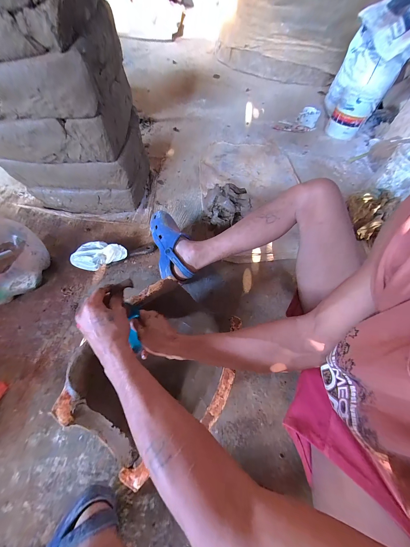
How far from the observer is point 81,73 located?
405mm

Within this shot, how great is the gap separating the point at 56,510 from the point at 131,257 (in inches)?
23.56

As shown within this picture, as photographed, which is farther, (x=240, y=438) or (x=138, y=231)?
(x=138, y=231)

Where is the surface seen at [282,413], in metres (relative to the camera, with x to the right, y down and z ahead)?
(0.194, 0.351, 0.488)

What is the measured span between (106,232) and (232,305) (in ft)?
1.747

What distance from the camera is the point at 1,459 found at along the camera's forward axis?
1.375 ft

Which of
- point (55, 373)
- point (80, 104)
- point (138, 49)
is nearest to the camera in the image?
point (80, 104)

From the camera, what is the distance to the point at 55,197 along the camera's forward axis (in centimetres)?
68.5

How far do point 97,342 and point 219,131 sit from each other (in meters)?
1.161

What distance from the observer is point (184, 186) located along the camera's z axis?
874 mm

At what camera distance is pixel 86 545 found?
1.022ft

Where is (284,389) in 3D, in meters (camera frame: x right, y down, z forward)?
(0.207, 0.302, 0.510)

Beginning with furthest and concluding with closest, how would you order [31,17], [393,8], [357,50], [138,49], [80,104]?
[138,49], [357,50], [393,8], [80,104], [31,17]

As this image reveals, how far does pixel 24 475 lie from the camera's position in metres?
0.407

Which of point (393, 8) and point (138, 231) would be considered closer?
point (138, 231)

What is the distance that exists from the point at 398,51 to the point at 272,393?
143.0 centimetres

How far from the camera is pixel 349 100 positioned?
92.0 centimetres

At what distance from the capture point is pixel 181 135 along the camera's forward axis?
41.89 inches

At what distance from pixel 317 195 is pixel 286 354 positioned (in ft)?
1.333

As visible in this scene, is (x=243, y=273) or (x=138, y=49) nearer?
(x=243, y=273)

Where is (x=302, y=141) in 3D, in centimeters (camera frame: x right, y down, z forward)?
(51.8, -69.8, 103.7)

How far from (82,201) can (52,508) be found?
0.806 meters

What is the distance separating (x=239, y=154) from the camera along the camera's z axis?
96.9 centimetres
